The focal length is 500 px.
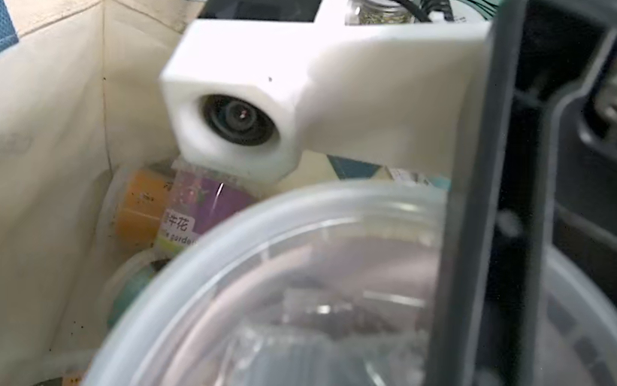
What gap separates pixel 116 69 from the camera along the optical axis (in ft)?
1.10

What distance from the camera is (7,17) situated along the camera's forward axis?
27.4 centimetres

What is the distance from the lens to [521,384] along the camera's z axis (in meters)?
0.05

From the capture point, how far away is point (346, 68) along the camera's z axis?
103mm

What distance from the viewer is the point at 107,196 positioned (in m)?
0.42

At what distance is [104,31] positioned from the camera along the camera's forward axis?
31.6cm

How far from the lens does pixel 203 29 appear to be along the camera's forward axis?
0.368 feet

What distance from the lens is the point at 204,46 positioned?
4.32 inches

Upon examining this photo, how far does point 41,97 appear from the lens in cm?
31.7
